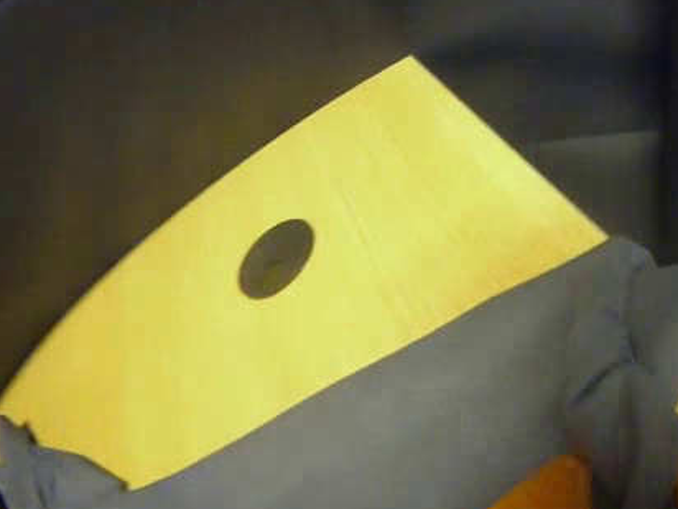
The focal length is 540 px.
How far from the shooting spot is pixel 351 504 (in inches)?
6.50

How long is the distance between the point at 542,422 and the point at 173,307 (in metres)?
0.271

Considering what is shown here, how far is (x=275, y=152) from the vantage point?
0.395 meters

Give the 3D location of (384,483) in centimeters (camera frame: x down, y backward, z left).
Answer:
(8.4, -16.3, -0.7)

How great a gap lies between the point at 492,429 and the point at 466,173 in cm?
17.2

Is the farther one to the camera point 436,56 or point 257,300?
point 436,56

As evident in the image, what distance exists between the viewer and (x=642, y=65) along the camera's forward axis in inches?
14.21

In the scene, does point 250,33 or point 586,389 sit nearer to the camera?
point 586,389

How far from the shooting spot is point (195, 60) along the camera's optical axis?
0.335 m

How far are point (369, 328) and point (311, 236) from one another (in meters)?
0.086

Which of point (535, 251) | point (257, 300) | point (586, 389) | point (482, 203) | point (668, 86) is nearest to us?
point (586, 389)

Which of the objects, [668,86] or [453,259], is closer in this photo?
[453,259]

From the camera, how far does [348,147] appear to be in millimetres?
351

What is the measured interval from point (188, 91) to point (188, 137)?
40 millimetres

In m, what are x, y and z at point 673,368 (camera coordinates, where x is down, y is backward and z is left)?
(0.037, -0.115, -0.085)

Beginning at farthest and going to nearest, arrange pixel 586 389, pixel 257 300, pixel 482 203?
pixel 257 300 → pixel 482 203 → pixel 586 389

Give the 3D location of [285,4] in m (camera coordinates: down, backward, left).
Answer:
(-0.180, -0.325, 0.055)

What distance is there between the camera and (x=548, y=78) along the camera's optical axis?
0.390 meters

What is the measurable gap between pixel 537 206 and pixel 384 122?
145 millimetres

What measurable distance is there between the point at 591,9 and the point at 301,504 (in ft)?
1.345

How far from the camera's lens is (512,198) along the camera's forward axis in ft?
0.834

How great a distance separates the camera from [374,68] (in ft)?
1.266

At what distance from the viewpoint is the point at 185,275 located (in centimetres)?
36.5
